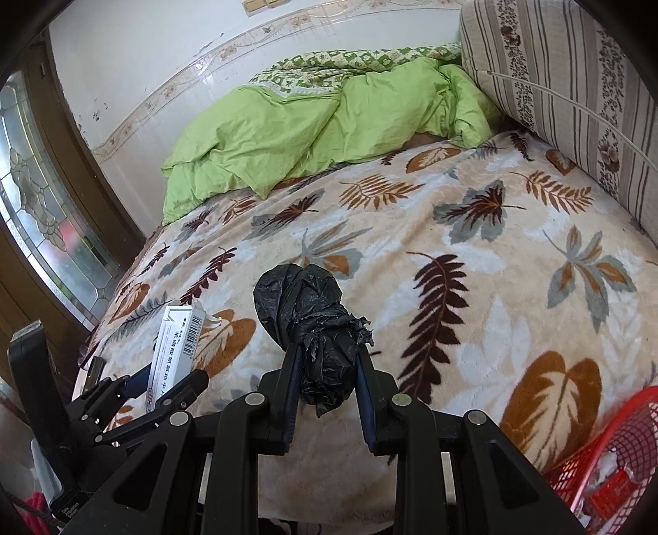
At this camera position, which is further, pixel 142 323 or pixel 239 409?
pixel 142 323

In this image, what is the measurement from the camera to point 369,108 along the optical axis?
52.9 cm

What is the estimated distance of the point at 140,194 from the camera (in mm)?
980

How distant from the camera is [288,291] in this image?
128mm

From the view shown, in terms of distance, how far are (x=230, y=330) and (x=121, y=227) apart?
1.119 meters

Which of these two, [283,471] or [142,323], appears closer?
[283,471]

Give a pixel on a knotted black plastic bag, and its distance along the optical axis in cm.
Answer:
(304, 305), 12.2 cm

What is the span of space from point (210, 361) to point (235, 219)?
1.210 ft

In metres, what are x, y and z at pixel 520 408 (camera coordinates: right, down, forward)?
(0.146, 0.092, 0.128)

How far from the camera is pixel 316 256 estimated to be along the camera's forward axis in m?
0.351

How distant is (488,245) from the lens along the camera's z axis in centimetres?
24.7

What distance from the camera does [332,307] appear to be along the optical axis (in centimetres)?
12.0

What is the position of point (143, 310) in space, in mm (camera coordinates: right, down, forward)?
(-363, 54, 409)

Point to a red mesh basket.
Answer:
(621, 451)

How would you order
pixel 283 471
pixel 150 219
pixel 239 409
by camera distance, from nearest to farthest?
pixel 239 409 → pixel 283 471 → pixel 150 219

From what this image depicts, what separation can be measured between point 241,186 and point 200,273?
1.016 feet

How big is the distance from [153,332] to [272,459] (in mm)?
312

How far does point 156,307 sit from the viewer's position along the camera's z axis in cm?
41.0

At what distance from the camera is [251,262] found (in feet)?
1.299
